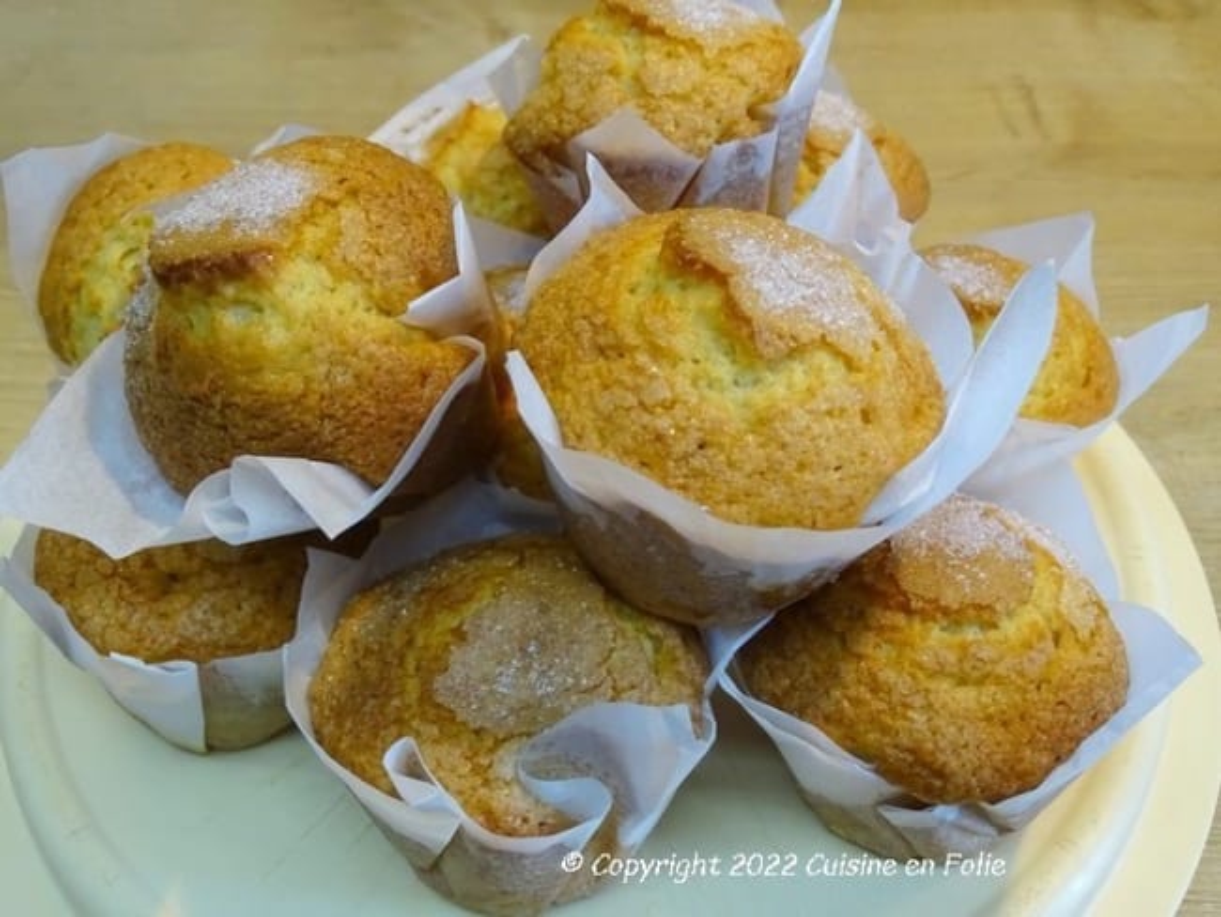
- distance the golden brown muffin near <735, 367> and the pleated parchment wrapper near <789, 560>
- 35mm
- From where this photo was taken, how far away is the pleated parchment wrapper near <789, 560>?
- 350mm
- Looking at this photo, what's the depth of point <25, 502>?
- 384mm
- distance camera point <342, 279>
- 366mm
- Find the real distance, not the image one, between point <299, 275> and point <342, 279>.
- 8mm
